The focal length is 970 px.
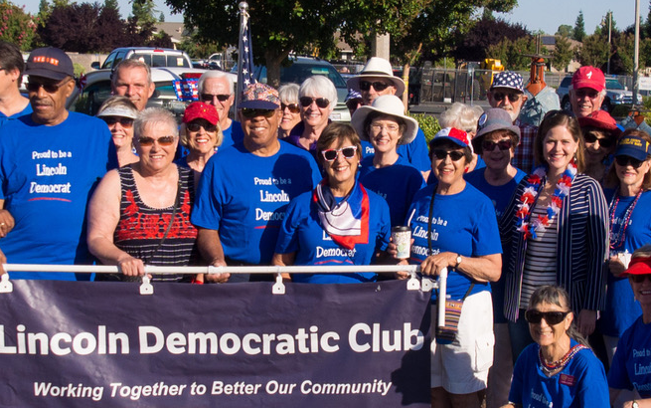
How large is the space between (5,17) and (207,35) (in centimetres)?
3953

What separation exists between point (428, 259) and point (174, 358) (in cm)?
137

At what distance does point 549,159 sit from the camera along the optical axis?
5381mm

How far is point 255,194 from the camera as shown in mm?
5177

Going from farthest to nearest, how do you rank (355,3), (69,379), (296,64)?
(296,64) → (355,3) → (69,379)

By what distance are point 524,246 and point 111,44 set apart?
5369 centimetres

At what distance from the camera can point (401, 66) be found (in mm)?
35830

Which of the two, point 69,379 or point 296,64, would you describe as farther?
point 296,64

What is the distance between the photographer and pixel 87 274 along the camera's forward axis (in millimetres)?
5248

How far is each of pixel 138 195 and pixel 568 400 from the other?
2.34m

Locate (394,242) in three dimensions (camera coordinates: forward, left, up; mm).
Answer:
(4988, -344, -193)

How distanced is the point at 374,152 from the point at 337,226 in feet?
3.48

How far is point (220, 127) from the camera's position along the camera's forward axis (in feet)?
20.0

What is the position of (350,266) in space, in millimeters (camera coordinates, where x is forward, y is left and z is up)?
(4946, -122, -313)

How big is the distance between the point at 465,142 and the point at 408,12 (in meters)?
10.9

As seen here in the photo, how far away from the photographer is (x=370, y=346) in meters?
4.98

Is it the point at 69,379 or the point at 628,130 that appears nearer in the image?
the point at 69,379

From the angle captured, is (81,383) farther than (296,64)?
No

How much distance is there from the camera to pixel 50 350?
471 cm

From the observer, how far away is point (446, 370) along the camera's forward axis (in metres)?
5.15

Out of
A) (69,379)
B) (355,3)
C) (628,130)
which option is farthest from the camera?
(355,3)

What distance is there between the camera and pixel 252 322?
4865 millimetres

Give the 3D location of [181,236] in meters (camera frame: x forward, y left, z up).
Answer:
(5.05, 0.76, -0.17)
